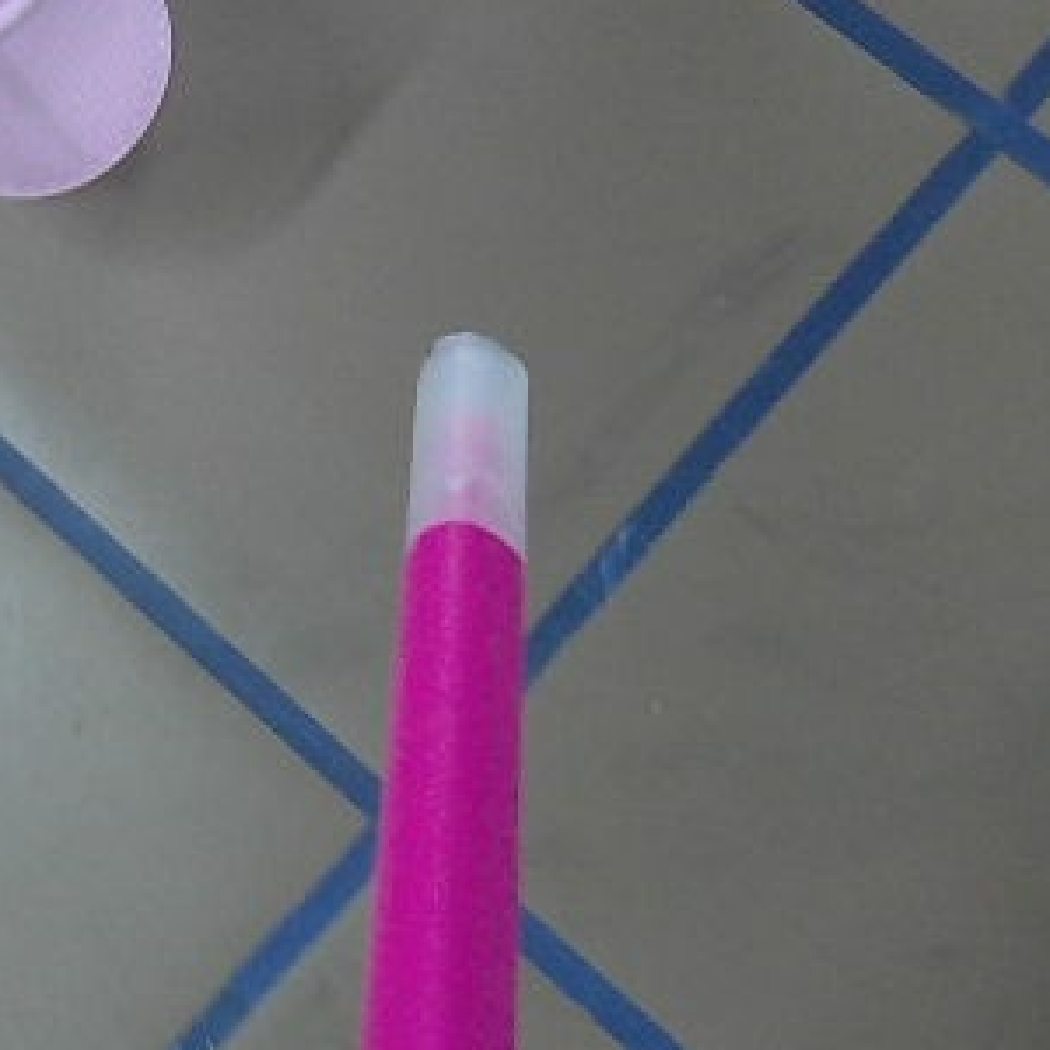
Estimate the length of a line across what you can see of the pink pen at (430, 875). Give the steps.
True span: about 1.5 cm
Edges: (380, 874), (516, 879)
Span in the image = sqrt((516 - 380)^2 + (879 - 874)^2) = 136 px
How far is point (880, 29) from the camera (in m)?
0.431
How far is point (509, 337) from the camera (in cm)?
44.0
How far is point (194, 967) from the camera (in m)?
0.438
